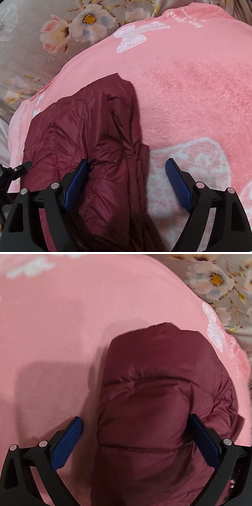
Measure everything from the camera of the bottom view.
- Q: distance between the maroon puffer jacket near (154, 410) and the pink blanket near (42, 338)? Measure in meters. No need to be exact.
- 0.13 meters
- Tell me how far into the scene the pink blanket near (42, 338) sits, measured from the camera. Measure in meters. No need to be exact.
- 0.11 meters
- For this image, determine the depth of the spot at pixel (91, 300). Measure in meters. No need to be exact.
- 0.17 meters
